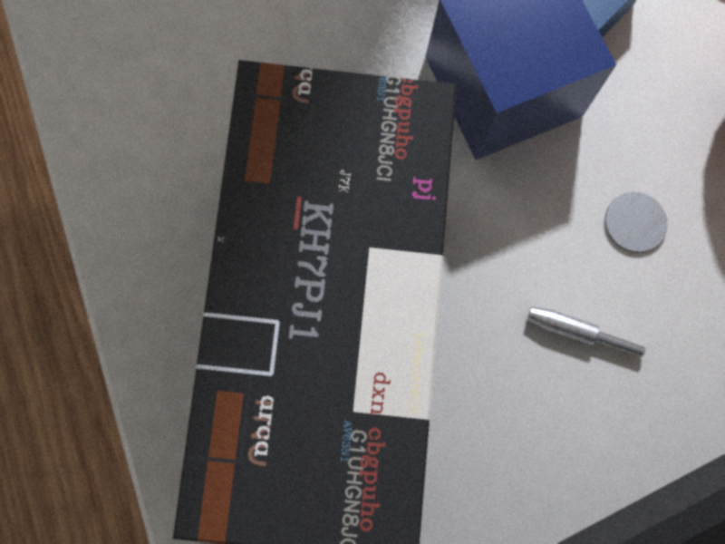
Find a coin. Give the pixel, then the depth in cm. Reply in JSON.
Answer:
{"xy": [635, 222], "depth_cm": 38.5}

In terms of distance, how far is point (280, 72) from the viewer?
31.0cm

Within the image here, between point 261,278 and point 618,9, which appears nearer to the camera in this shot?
point 261,278

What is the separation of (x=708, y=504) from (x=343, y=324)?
110 mm

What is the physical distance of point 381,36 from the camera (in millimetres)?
400

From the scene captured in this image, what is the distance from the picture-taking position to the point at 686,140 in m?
0.396

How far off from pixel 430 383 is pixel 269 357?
0.045 m

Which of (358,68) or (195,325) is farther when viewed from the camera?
(358,68)

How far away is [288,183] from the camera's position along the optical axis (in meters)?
0.302

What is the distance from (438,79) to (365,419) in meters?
0.157

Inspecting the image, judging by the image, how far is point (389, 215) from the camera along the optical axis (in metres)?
0.301

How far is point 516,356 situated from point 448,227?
5.2 centimetres

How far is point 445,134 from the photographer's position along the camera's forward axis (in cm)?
30.8

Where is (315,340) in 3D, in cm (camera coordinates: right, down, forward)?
(-1.3, 1.9, 29.1)

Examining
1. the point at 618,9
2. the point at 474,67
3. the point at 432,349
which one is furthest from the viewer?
the point at 618,9

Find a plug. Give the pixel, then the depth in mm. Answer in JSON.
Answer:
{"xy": [580, 330], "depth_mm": 368}

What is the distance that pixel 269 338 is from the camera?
0.291m

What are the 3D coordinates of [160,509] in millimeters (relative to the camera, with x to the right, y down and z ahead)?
(-67, 79, 353)

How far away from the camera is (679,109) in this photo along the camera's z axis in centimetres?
39.9
